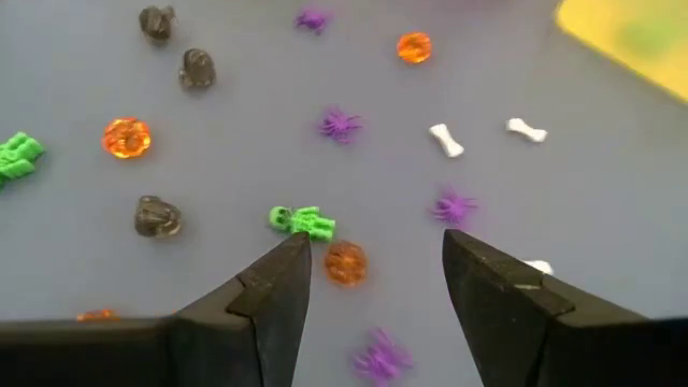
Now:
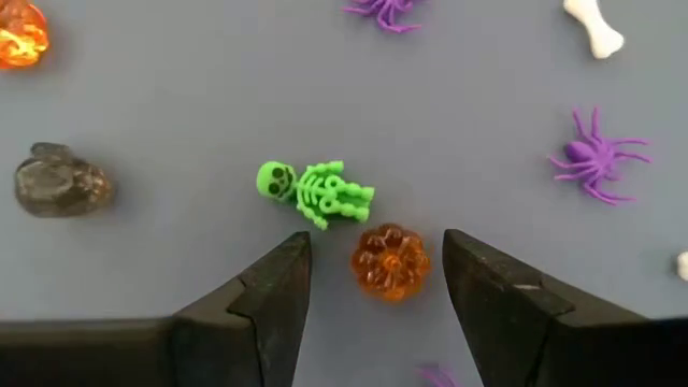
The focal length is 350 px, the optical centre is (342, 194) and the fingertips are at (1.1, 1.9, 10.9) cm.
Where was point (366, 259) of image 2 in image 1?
[333, 261]
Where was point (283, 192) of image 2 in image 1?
[285, 222]
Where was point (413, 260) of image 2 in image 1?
[360, 262]
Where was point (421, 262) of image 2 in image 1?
[365, 263]
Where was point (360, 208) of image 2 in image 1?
[327, 232]
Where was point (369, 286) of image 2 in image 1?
[335, 279]
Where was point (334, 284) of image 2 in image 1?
[314, 279]
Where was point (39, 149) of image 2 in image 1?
[146, 199]
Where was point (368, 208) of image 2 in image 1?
[332, 232]
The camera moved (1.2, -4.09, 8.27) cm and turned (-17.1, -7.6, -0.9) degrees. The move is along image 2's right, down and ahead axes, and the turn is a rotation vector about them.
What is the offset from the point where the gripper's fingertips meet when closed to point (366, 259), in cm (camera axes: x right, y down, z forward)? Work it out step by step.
Same point in image 1: (333, 261)
Lens distortion: small
With the camera's turn undone = (333, 261) rotated by (17.1, 7.6, 0.9) degrees = (380, 156)
Parallax in y = 156 - 259 = -103 px
Pixels from centre = 156 - 194 = -38 px
Depth = (focal length · move down - pixels from centre · move ahead) / parallax = (350 · (-4.09) - (-38) · 8.27) / (-103) = (-1431.5 - (-314.26)) / (-103) = -1117.24 / (-103) = 10.8 cm
Right of the camera = (x - centre x) · depth / focal length = (366 - 342) · 10.8 / 350 = 0.7 cm
Down from the camera = (y - centre y) · depth / focal length = (259 - 194) · 10.8 / 350 = 2.0 cm
From the fingertips = (right, down, depth) - fingertips = (0.7, 2.0, 10.8) - (1.1, 1.9, 10.9) = (-0.4, 0.1, -0.1) cm
Between the fingers? yes
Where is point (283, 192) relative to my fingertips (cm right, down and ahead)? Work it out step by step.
Same point in image 1: (285, 222)
Lens distortion: small
With the camera's turn undone = (285, 222) rotated by (17.1, 7.6, 0.9) degrees = (332, 116)
Parallax in y = 116 - 192 = -76 px
Pixels from centre = 116 - 194 = -78 px
Depth = (focal length · move down - pixels from centre · move ahead) / parallax = (350 · (-4.09) - (-78) · 8.27) / (-76) = (-1431.5 - (-645.06)) / (-76) = -786.44 / (-76) = 10.3 cm
Right of the camera = (x - centre x) · depth / focal length = (283 - 342) · 10.3 / 350 = -1.7 cm
Down from the camera = (y - centre y) · depth / focal length = (192 - 194) · 10.3 / 350 = -0.1 cm
From the fingertips = (right, down, depth) - fingertips = (-1.7, -0.1, 10.3) - (1.1, 1.9, 10.9) = (-2.8, -2.0, -0.6) cm
Between the fingers? no
